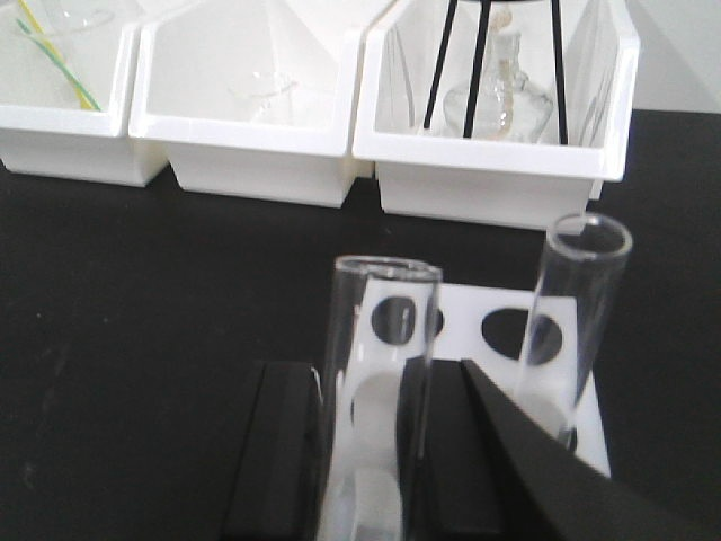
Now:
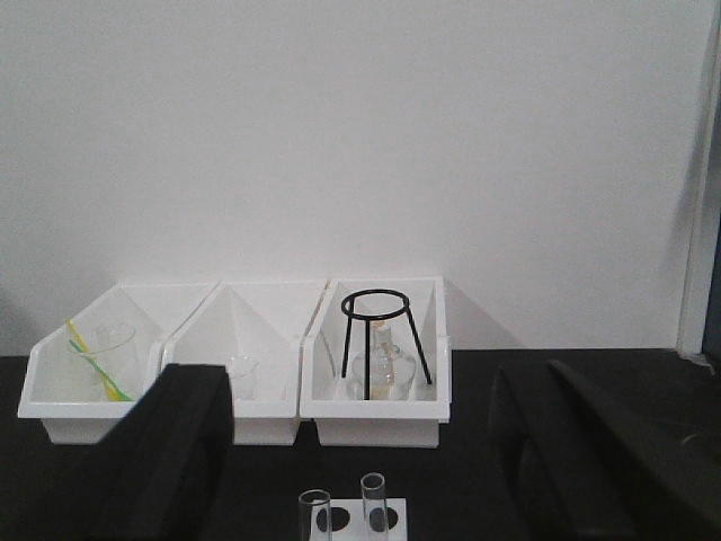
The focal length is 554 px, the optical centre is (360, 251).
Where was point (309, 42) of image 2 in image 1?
out of view
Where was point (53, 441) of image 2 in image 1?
[8, 166]
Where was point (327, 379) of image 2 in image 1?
[402, 115]
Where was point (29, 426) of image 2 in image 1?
out of view
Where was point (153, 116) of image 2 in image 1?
out of view
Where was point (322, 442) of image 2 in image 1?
[387, 207]
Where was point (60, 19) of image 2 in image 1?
out of view
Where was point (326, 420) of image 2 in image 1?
[395, 170]
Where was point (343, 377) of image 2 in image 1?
[426, 127]
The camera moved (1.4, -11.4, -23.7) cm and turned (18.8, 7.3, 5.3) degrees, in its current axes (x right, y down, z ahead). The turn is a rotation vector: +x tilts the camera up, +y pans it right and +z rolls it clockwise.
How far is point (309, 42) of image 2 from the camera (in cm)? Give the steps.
Same point in image 1: out of view, so can't triangulate
Estimated depth ≈ 67.4 cm
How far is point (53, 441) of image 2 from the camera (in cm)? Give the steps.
Same point in image 1: (8, 166)
Lens distortion: small
Corrected for the turn = (8, 166) rotated by (-18.8, -7.3, -5.3) degrees = (-105, 391)
Disparity in x = -105 − 53 = -158 px
Pixels from centre = -105 − 360 = -465 px
Depth = (focal length × move right − pixels from centre × move ahead) / disparity = (554 × 1.4 − (-465) × (-23.7)) / (-158) = (775.6 − 11020.5) / (-158) = -10244.9 / (-158) = 64.8 cm
